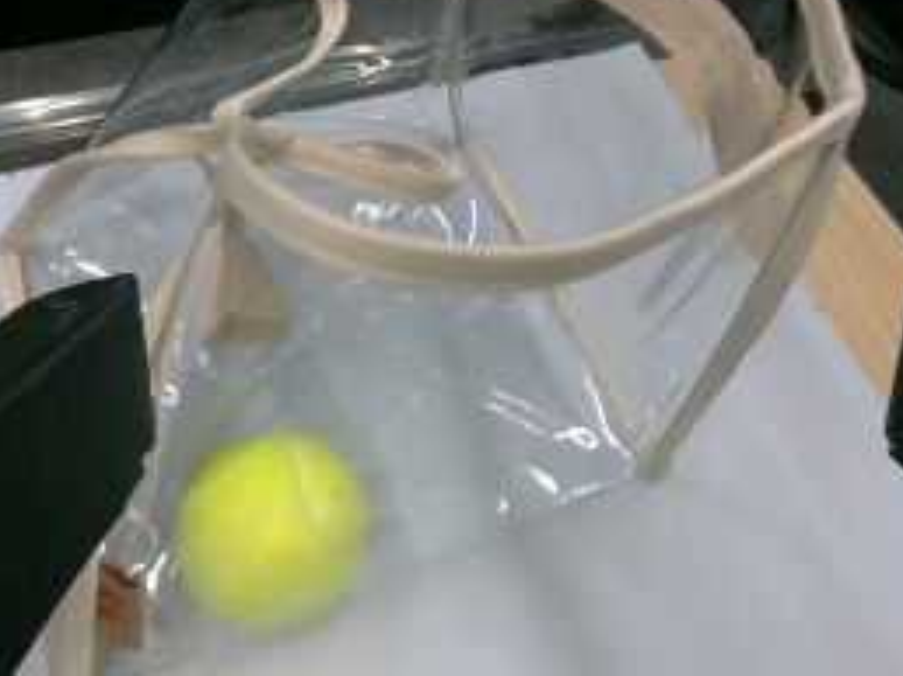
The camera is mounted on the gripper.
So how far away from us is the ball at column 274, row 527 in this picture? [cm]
around 24.9 cm
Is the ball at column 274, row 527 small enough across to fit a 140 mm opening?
yes
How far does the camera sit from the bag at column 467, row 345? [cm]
around 36.1 cm
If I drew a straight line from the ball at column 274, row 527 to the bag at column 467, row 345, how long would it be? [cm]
around 13.8 cm
